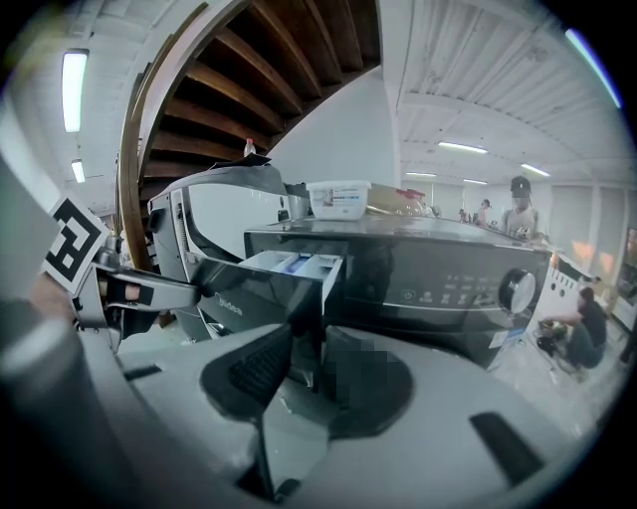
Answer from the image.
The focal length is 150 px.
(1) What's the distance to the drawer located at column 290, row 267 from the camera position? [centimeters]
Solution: Roughly 24.2 centimeters.
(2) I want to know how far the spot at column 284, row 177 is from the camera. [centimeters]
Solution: Roughly 156.3 centimeters from the viewpoint.
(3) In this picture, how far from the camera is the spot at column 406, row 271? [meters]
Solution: It's 0.170 meters away.
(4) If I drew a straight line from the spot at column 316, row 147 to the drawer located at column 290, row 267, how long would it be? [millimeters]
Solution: About 1629 millimeters, straight-line.
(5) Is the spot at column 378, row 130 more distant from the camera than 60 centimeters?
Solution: Yes.
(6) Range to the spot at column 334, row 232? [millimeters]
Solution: About 207 millimeters.
